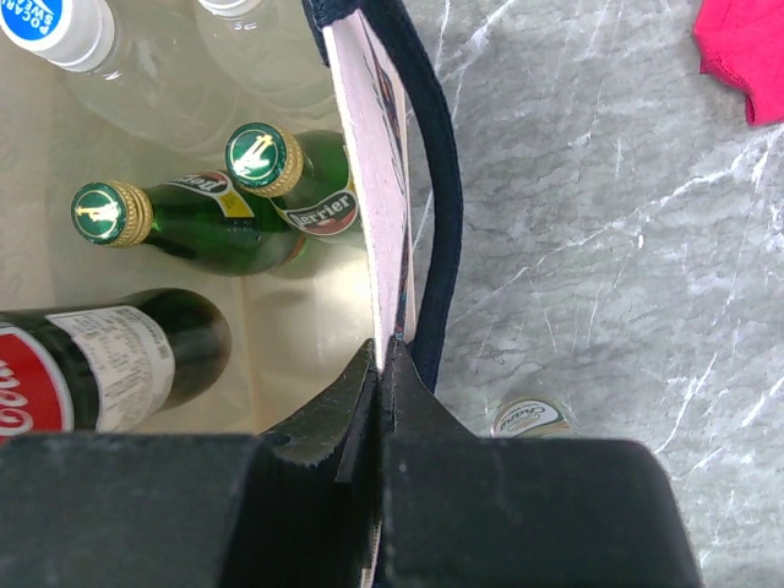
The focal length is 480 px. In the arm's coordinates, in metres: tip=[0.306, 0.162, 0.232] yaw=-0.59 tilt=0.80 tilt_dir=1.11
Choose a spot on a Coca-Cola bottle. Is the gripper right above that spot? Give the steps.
Coca-Cola bottle: pixel (93, 368)
Where the gripper would land: (436, 292)
Gap right in the picture ~ -0.109 m
Gap up in the picture ~ -0.012 m
Picture right, in the arm's axes = (cos(yaw), sin(yaw)) = (cos(-0.59), sin(-0.59)) = (0.831, -0.556)
Picture up, in the arm's axes = (-sin(yaw), cos(yaw)) = (0.556, 0.831)
Move = gap right * picture right + gap up * picture up = -0.109 * (0.831, -0.556) + (-0.012) * (0.556, 0.831) = (-0.097, 0.051) m
Goal = tip + move = (0.306, 0.162) + (-0.097, 0.051) = (0.209, 0.213) m
Length of the move = sqrt((-0.097)**2 + 0.051**2) = 0.110 m
Lined up (within 0.02 m)? 0.110 >= 0.02, so no
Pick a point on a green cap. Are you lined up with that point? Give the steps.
Green cap: pixel (265, 162)
Where the gripper would land: (436, 292)
Gap right in the picture ~ -0.051 m
Gap up in the picture ~ 0.064 m
Picture right, in the arm's axes = (cos(yaw), sin(yaw)) = (cos(-0.59), sin(-0.59)) = (0.831, -0.556)
Picture up, in the arm's axes = (-sin(yaw), cos(yaw)) = (0.556, 0.831)
Move = gap right * picture right + gap up * picture up = -0.051 * (0.831, -0.556) + 0.064 * (0.556, 0.831) = (-0.007, 0.082) m
Goal = tip + move = (0.306, 0.162) + (-0.007, 0.082) = (0.299, 0.244) m
Length of the move = sqrt((-0.007)**2 + 0.082**2) = 0.082 m
Lined up (within 0.02 m)? 0.082 >= 0.02, so no
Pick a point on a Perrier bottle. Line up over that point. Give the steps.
Perrier bottle: pixel (197, 217)
Where the gripper would land: (436, 292)
Gap right in the picture ~ -0.110 m
Gap up in the picture ~ 0.048 m
Picture right, in the arm's axes = (cos(yaw), sin(yaw)) = (cos(-0.59), sin(-0.59)) = (0.831, -0.556)
Picture up, in the arm's axes = (-sin(yaw), cos(yaw)) = (0.556, 0.831)
Move = gap right * picture right + gap up * picture up = -0.110 * (0.831, -0.556) + 0.048 * (0.556, 0.831) = (-0.065, 0.101) m
Goal = tip + move = (0.306, 0.162) + (-0.065, 0.101) = (0.241, 0.263) m
Length of the move = sqrt((-0.065)**2 + 0.101**2) = 0.120 m
Lined up already (within 0.02 m)? 0.120 >= 0.02, so no
